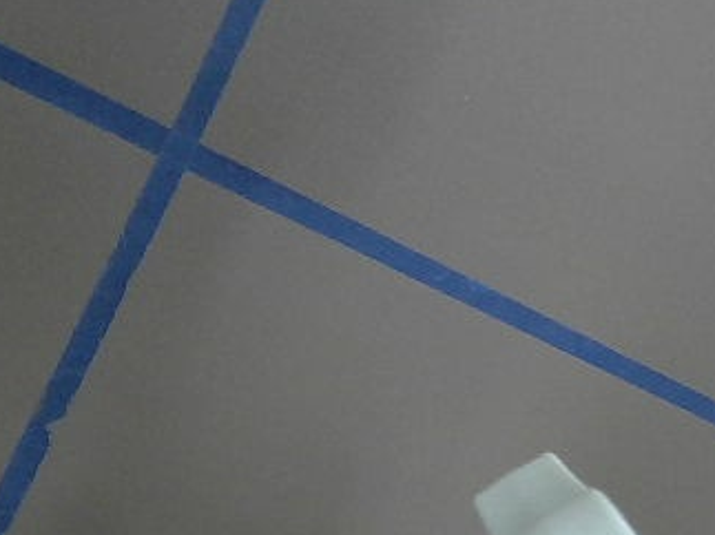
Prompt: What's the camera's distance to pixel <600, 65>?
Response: About 15.8 inches.

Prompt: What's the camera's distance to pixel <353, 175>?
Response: About 14.8 inches.

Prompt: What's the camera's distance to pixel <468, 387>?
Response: About 16.1 inches.

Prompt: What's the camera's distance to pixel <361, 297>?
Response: About 15.2 inches.

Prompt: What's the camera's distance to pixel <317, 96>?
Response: About 14.4 inches.

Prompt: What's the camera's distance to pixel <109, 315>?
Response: About 14.1 inches.

